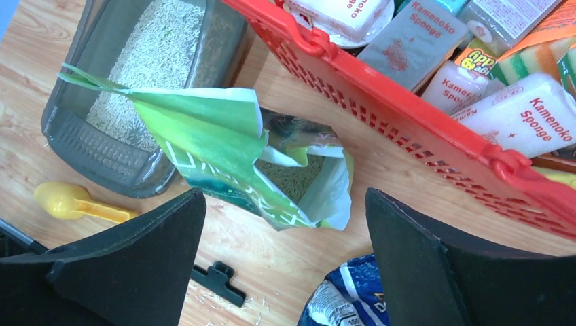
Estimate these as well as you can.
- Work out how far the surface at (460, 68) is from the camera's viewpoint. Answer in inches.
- 12.7 inches
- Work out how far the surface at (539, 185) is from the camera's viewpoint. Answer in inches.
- 7.0 inches
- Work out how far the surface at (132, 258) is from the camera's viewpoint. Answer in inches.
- 3.2 inches
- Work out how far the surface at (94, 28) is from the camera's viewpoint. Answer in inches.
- 19.0 inches
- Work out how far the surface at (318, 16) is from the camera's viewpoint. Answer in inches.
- 13.2 inches
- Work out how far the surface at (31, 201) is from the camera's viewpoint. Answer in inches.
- 21.4 inches
